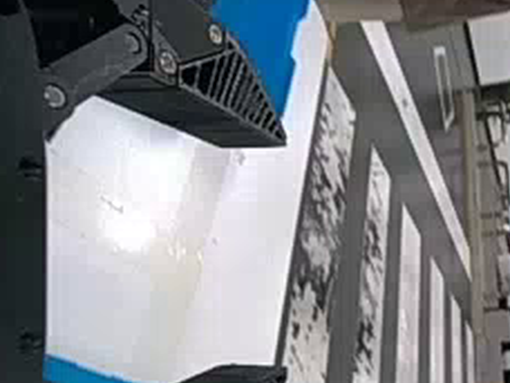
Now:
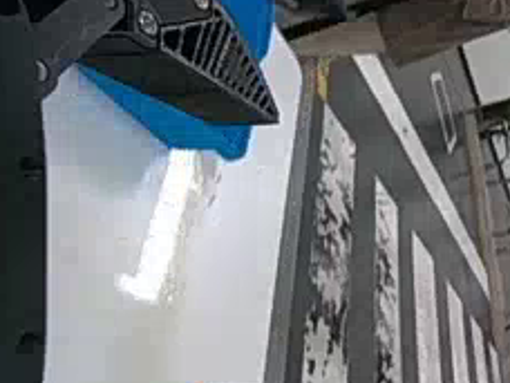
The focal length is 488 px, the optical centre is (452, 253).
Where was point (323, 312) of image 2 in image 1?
[311, 278]
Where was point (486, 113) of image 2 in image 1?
[485, 92]
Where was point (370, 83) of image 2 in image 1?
[374, 51]
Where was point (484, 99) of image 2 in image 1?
[484, 79]
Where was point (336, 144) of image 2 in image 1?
[337, 109]
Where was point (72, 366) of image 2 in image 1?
[113, 313]
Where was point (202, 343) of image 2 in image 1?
[226, 301]
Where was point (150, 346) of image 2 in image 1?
[182, 299]
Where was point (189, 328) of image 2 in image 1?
[215, 285]
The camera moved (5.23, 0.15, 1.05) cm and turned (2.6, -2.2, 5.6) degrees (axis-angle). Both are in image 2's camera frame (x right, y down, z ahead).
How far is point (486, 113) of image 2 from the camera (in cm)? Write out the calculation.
Same point in image 1: (485, 92)
Lens distortion: small
Corrected for the turn = (485, 92) rotated by (-2.6, 2.2, -5.6) degrees = (489, 112)
Shift in x = 489 - 486 = 3 px, too small to triangulate
Depth: about 1035.5 cm
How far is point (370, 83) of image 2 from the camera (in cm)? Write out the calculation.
Same point in image 1: (374, 51)
Lens distortion: small
Corrected for the turn = (374, 51) rotated by (-2.6, 2.2, -5.6) degrees = (376, 85)
Shift in x = 376 - 370 = 6 px, too small to triangulate
Depth: about 396.9 cm
